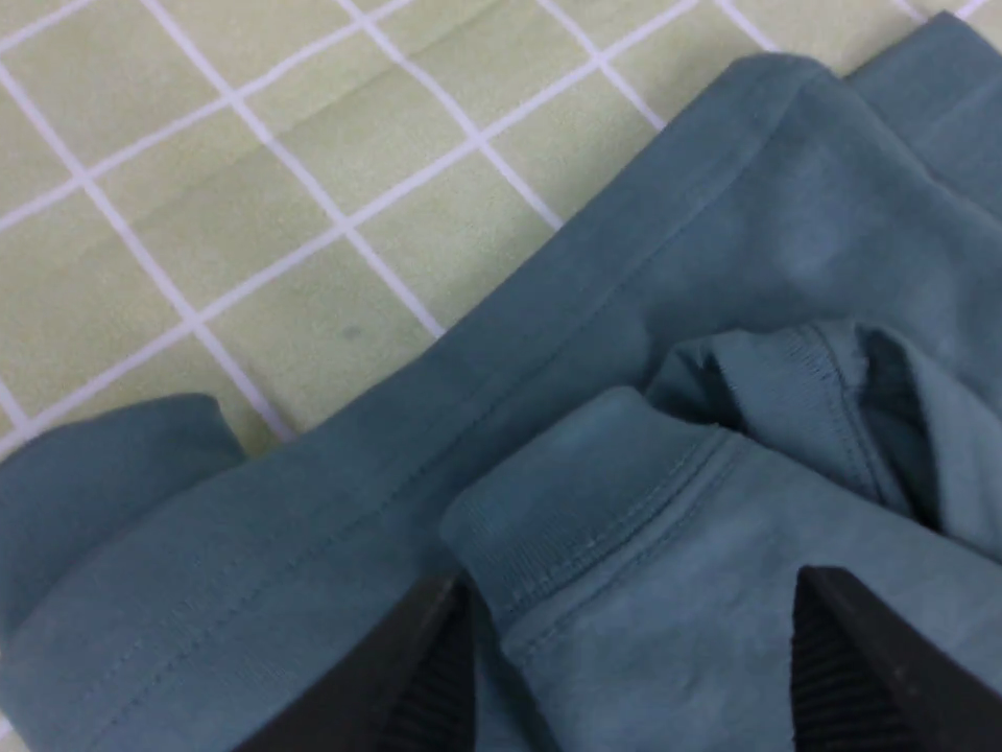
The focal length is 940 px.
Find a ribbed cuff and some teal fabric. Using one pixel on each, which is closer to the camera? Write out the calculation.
Ribbed cuff: at (550, 513), depth ~ 17.9 cm
Teal fabric: at (977, 390), depth ~ 21.2 cm
Depths: 17.9 < 21.2
Answer: ribbed cuff
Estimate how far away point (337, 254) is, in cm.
22.7
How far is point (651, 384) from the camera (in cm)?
20.9
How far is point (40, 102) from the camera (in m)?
0.241
